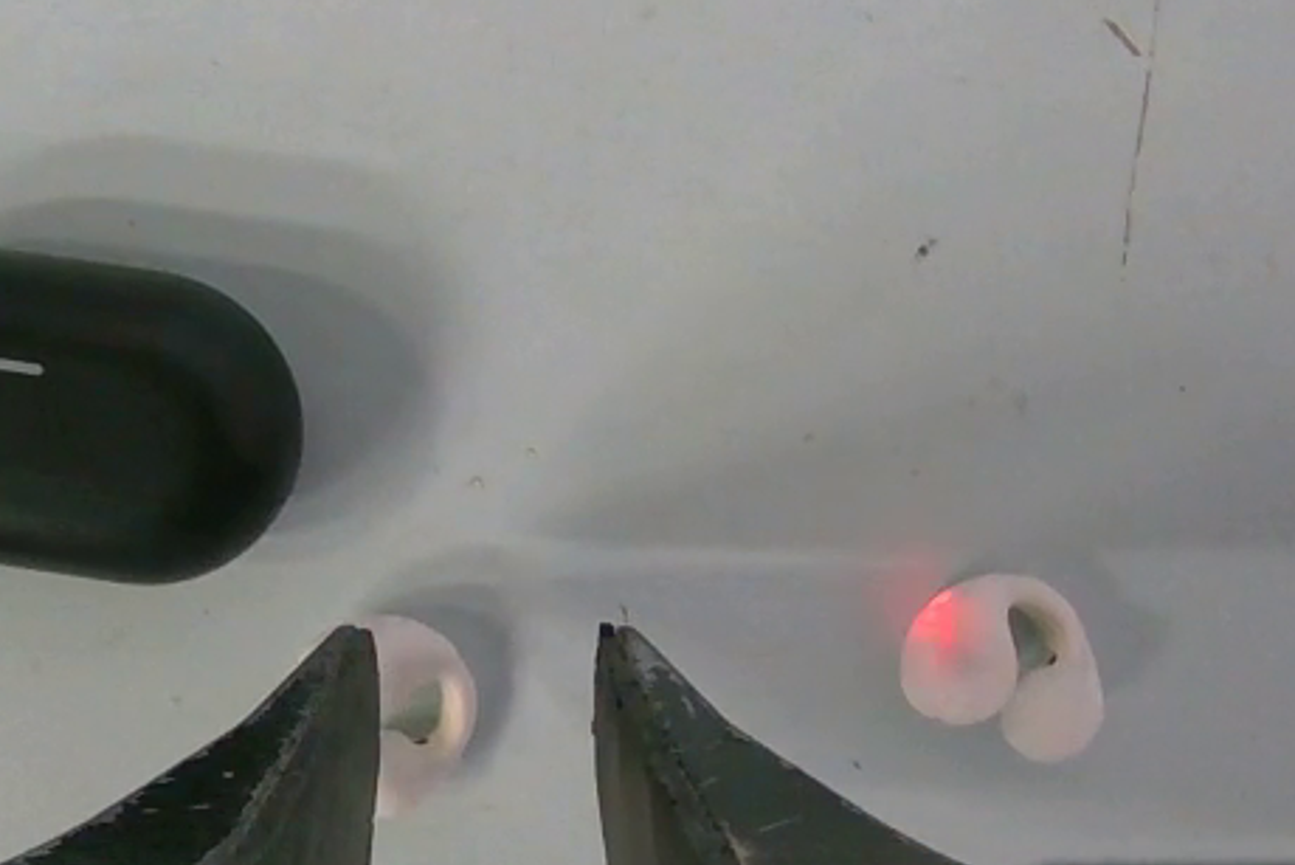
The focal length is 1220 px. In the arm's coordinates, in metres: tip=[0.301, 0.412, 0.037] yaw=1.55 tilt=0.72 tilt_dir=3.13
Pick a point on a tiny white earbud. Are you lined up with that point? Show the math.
Tiny white earbud: pixel (423, 674)
Going straight down, the gripper lands at: (486, 611)
Offset right in the image ~ -0.009 m
Offset up in the image ~ -0.009 m
Image right, in the arm's axes = (cos(yaw), sin(yaw)) = (cos(1.55), sin(1.55)) = (0.021, 1.000)
Image up, in the arm's axes = (-sin(yaw), cos(yaw)) = (-1.000, 0.021)
Move = offset right * image right + offset up * image up = -0.009 * (0.021, 1.000) + (-0.009) * (-1.000, 0.021) = (0.009, -0.009) m
Target = tip + move = (0.301, 0.412) + (0.009, -0.009) = (0.310, 0.403) m
Length of the move = sqrt(0.009**2 + (-0.009)**2) = 0.013 m
Lined up (within 0.02 m)? 0.013 < 0.02, so yes
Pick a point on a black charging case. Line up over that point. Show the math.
Black charging case: pixel (35, 409)
Going straight down, the gripper lands at: (486, 611)
Offset right in the image ~ -0.054 m
Offset up in the image ~ 0.030 m
Image right, in the arm's axes = (cos(yaw), sin(yaw)) = (cos(1.55), sin(1.55)) = (0.021, 1.000)
Image up, in the arm's axes = (-sin(yaw), cos(yaw)) = (-1.000, 0.021)
Move = offset right * image right + offset up * image up = -0.054 * (0.021, 1.000) + 0.030 * (-1.000, 0.021) = (-0.031, -0.053) m
Target = tip + move = (0.301, 0.412) + (-0.031, -0.053) = (0.270, 0.359) m
Length of the move = sqrt((-0.031)**2 + (-0.053)**2) = 0.061 m
Lined up already (within 0.02 m)? 0.061 >= 0.02, so no
